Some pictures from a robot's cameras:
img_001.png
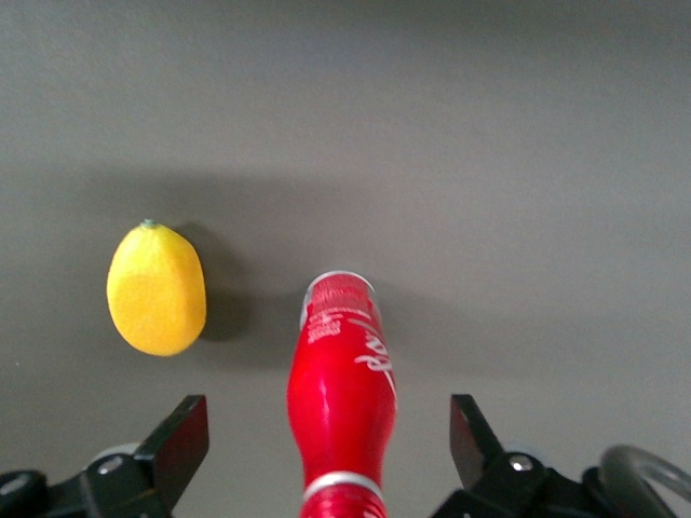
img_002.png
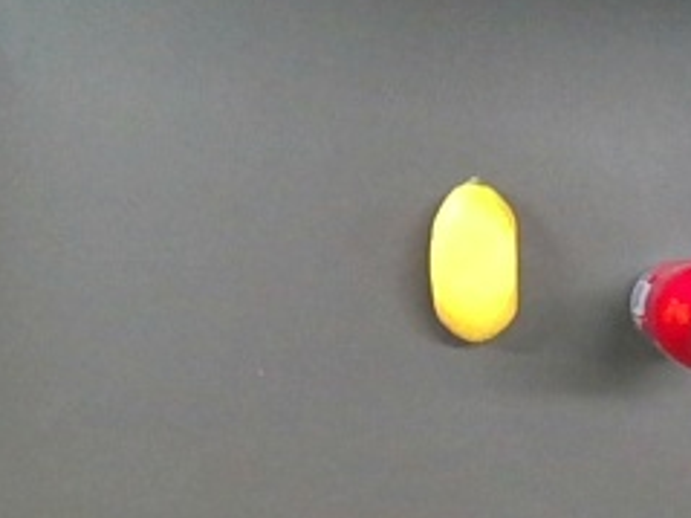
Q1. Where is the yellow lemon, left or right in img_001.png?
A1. Left.

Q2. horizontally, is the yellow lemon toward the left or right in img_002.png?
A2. Right.

